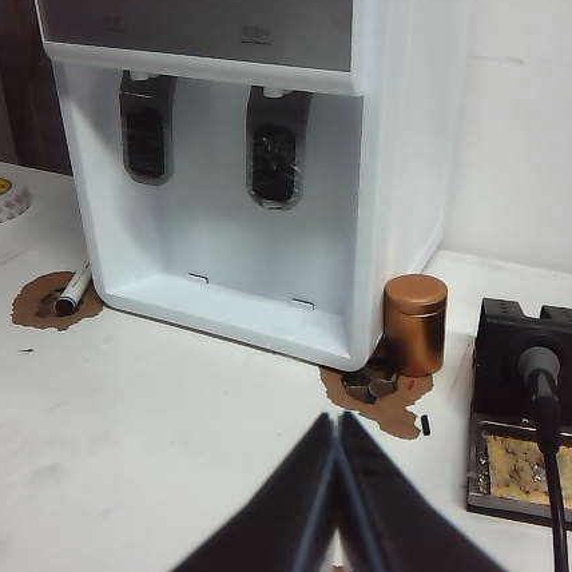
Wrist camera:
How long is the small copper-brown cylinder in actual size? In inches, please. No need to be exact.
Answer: 3
